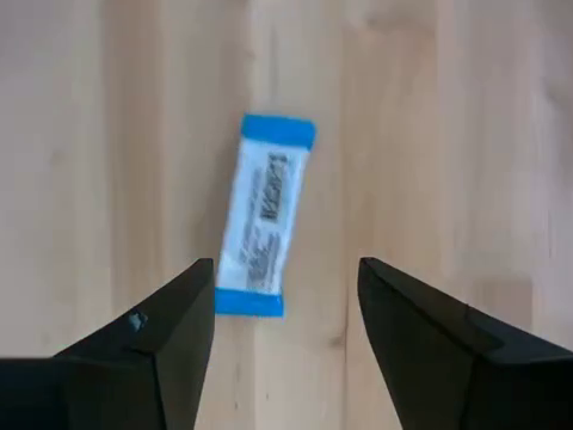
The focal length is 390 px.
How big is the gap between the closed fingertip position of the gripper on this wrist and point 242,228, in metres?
0.071

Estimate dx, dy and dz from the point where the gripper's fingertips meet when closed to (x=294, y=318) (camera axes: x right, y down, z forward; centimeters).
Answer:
(0.0, 3.2, 8.2)

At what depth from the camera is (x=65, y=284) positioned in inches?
7.42

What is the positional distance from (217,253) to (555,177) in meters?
0.165

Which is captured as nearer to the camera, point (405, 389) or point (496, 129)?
point (405, 389)

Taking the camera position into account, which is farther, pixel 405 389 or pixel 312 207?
pixel 312 207

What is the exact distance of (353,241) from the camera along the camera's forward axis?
0.191 m

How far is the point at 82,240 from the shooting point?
188 mm

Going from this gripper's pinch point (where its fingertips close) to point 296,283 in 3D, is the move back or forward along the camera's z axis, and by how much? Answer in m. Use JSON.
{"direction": "forward", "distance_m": 0.081}

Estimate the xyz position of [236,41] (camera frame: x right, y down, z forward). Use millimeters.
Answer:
(-24, -85, 187)

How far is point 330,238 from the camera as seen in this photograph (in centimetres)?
19.1

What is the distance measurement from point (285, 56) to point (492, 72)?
99 mm

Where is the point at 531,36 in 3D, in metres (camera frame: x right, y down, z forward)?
(0.116, -0.085, 0.190)

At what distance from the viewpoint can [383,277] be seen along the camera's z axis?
3.66 inches

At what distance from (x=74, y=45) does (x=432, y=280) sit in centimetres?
21.0

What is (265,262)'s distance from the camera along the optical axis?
0.584ft

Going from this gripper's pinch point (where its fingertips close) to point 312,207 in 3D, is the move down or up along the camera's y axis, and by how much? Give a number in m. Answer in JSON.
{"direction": "up", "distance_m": 0.022}

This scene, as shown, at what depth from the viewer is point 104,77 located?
0.611 feet

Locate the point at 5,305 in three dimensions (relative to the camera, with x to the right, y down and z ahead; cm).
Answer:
(-14.3, 4.6, 18.8)

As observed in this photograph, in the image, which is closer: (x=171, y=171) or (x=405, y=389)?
(x=405, y=389)

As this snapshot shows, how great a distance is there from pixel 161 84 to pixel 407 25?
122mm

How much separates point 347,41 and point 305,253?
10.4 centimetres

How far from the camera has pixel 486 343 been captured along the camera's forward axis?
0.064 meters

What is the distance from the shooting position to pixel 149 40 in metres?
0.187

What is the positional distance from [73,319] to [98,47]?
0.137m
